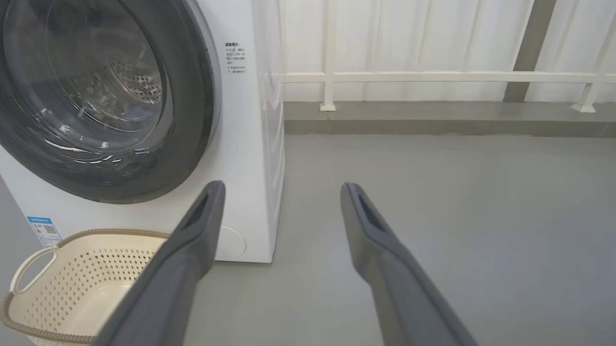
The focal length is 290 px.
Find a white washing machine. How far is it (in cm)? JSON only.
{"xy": [102, 27], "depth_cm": 47.3}
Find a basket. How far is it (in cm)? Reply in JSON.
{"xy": [57, 310], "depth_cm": 54.9}
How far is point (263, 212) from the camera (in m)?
0.577
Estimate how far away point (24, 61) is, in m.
0.512
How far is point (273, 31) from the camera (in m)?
0.623
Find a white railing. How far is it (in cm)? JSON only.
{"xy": [596, 80], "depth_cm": 112.2}
